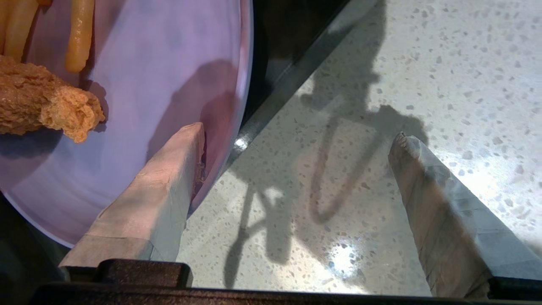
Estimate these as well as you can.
depth reading for the plate at column 169, row 63 - 14.5 centimeters.
depth reading for the spot at pixel column 426, row 210 - 9.8 centimeters.
depth reading for the spot at pixel column 108, row 131 - 16.4 centimeters.
depth reading for the spot at pixel column 395, row 223 - 15.6 centimeters.
depth reading for the spot at pixel column 264, row 285 - 19.5 centimeters.
depth reading for the spot at pixel column 342, row 102 - 15.5 centimeters.
the spot at pixel column 136, row 77 distance from lens - 15.4 centimeters.
the spot at pixel column 186, row 40 range from camera - 13.7 centimeters.
